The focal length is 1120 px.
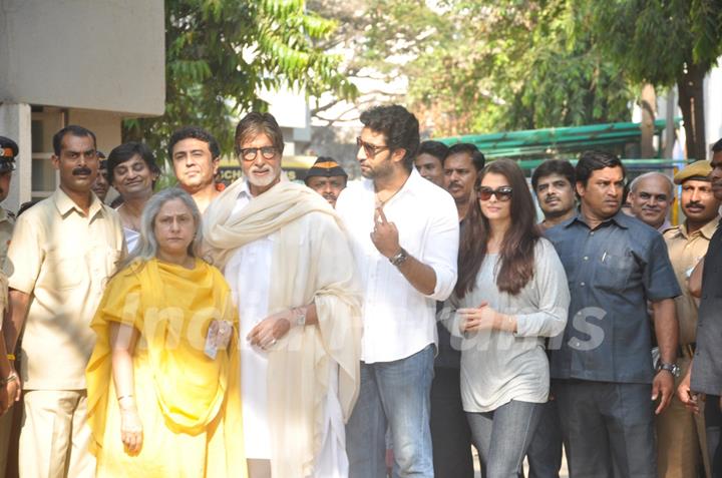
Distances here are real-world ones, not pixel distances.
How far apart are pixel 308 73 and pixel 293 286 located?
8.79 metres

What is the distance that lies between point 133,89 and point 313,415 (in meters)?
5.47

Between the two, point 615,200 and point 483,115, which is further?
point 483,115

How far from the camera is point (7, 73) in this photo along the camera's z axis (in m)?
8.91

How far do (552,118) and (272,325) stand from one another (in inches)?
825

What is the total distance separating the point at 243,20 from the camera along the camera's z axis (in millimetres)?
13055

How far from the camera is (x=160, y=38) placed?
1046 centimetres

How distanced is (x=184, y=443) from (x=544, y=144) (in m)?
16.1

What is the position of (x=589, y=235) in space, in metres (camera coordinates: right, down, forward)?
(1.24, -0.02, 6.10)

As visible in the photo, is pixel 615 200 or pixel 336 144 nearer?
pixel 615 200

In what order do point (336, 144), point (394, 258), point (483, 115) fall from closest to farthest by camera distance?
point (394, 258) < point (483, 115) < point (336, 144)

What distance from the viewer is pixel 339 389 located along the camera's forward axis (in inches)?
222

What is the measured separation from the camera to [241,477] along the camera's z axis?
5383 millimetres

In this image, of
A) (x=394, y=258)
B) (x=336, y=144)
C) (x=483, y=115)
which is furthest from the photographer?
(x=336, y=144)

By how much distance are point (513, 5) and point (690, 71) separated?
7511mm

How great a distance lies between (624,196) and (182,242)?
8.29 ft

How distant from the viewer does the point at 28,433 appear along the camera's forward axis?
18.7 feet

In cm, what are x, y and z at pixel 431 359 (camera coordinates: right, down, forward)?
(36, 61, 563)

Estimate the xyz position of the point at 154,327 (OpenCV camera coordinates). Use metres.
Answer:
(-0.97, 0.41, 5.25)

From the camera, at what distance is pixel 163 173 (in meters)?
15.3

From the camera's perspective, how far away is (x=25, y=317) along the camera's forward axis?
5.78 m

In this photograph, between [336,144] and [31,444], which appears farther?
[336,144]

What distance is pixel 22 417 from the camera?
5867 mm
